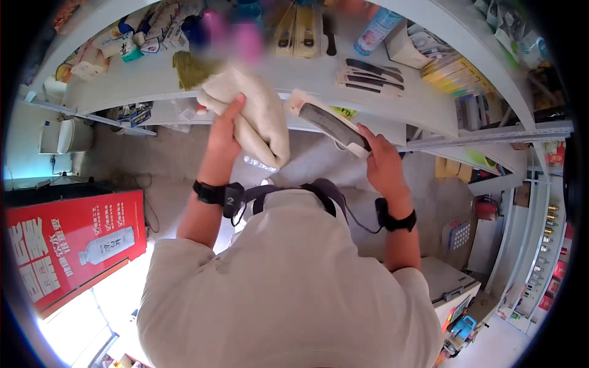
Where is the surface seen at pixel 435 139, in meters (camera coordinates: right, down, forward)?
(0.723, -0.208, 0.727)

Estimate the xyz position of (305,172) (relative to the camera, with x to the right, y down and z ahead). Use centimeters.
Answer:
(9.9, -6.1, 139.7)

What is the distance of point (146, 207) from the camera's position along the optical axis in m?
1.276

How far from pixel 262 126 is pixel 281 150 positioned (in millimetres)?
53

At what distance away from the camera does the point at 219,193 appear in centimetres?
34.0

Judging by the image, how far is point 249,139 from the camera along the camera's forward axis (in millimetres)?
331

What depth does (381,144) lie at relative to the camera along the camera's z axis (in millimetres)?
357

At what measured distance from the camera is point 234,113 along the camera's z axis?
31.1 cm

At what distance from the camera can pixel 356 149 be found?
380 mm

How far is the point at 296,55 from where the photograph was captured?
0.472m

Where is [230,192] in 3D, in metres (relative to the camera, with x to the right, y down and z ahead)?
(-0.116, 0.022, 0.345)

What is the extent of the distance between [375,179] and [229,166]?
29.1 centimetres

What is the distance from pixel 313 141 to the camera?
1.315 m

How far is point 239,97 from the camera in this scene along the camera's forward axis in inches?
11.66
